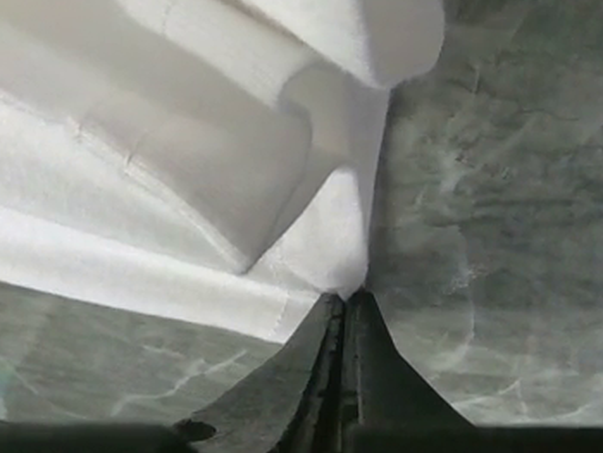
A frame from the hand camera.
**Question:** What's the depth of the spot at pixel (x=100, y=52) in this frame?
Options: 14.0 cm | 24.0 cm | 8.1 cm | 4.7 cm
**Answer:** 8.1 cm

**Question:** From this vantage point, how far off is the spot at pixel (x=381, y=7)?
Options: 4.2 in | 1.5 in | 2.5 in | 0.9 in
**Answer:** 2.5 in

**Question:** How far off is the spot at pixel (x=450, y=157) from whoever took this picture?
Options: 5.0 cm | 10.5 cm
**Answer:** 10.5 cm

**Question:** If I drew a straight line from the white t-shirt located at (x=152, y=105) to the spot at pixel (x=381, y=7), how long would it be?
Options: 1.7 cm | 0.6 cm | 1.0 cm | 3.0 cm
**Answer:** 3.0 cm

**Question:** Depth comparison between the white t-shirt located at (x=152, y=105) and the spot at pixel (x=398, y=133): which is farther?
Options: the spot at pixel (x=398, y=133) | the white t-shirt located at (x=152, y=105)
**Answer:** the spot at pixel (x=398, y=133)

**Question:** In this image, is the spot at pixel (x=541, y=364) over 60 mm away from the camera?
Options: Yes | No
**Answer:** Yes

